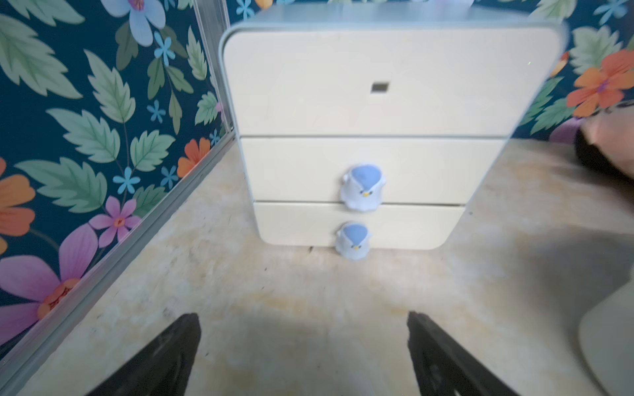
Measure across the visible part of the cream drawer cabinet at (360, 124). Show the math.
Real size ~ 16.7 cm
Edge pixels: (236, 123), (515, 127)
Size in pixels = sqrt((515 - 236)**2 + (127 - 123)**2) = 279 px
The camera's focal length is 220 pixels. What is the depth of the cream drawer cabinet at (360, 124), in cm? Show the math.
Distance from the camera = focal length * real size / size in pixels = 220 * 16.7 / 279 = 13.2 cm
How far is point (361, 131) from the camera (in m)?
0.137
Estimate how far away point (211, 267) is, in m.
0.204
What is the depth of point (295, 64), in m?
0.118
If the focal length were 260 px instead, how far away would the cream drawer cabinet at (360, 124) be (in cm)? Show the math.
Distance from the camera = focal length * real size / size in pixels = 260 * 16.7 / 279 = 15.6 cm
